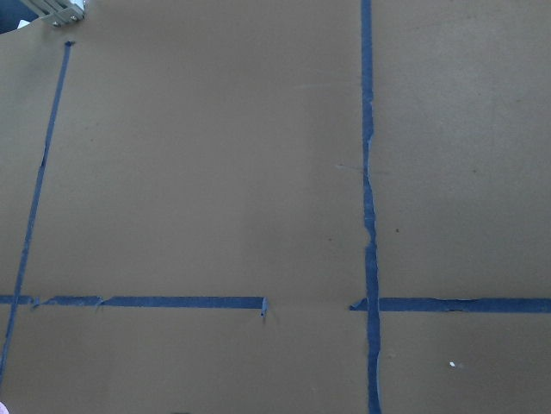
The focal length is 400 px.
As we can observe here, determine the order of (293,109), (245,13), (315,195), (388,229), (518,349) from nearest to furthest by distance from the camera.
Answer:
(518,349), (388,229), (315,195), (293,109), (245,13)

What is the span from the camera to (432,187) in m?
0.318

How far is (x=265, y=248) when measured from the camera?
0.356 m

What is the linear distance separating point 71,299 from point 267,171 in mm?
250

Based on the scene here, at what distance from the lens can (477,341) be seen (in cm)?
27.8

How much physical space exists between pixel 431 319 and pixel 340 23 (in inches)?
11.28

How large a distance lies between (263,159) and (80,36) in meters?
0.354

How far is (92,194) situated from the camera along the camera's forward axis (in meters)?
0.452

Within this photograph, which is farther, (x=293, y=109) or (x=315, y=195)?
(x=293, y=109)

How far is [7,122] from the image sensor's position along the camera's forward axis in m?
0.550

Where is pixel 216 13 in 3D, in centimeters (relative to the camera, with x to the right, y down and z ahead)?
(-6.9, -22.2, 46.0)

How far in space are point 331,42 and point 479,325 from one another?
28.3cm

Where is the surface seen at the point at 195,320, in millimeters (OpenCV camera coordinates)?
(-73, 104, 362)

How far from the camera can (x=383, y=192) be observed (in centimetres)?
33.2

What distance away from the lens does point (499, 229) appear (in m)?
0.293

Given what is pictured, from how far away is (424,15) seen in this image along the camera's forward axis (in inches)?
14.29

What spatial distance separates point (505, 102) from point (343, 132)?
0.131 metres

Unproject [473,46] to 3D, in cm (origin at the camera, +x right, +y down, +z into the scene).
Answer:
(16.7, -13.6, 33.8)

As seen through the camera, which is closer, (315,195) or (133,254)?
(315,195)

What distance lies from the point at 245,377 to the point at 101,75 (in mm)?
403

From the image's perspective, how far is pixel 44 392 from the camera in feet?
1.315

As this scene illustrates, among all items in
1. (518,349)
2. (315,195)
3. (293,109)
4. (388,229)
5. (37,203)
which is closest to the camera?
(518,349)

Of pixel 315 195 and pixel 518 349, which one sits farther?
pixel 315 195
